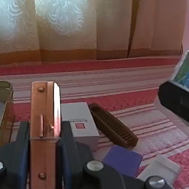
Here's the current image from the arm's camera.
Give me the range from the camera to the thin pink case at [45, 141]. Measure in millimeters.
Approximately 100 millimeters.

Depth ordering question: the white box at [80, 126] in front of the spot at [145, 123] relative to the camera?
Yes.

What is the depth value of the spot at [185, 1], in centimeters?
Approximately 58.1 centimeters.

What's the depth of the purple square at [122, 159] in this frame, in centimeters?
Approximately 21.2 centimeters.

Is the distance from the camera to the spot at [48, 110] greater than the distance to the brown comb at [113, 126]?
No.

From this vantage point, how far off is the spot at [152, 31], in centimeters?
Approximately 57.9 centimeters.

